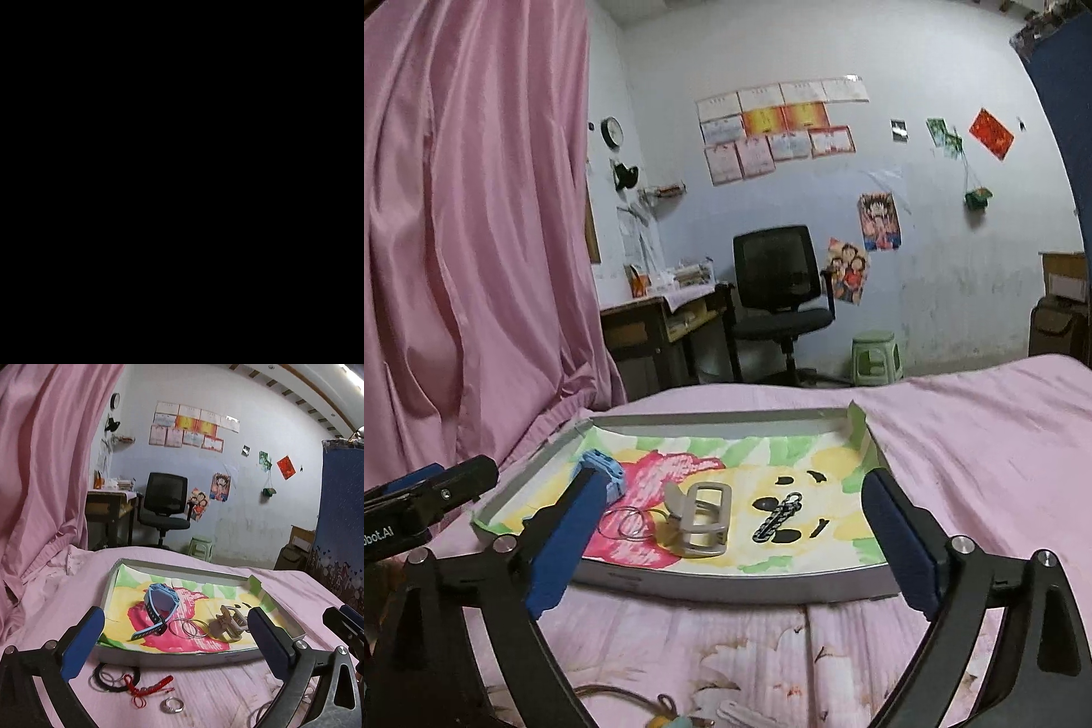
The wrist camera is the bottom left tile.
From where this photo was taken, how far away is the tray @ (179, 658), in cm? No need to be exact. 16 centimetres from the camera.
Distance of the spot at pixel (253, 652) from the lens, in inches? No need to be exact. 7 inches from the camera.
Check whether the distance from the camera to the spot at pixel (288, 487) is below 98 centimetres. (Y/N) N
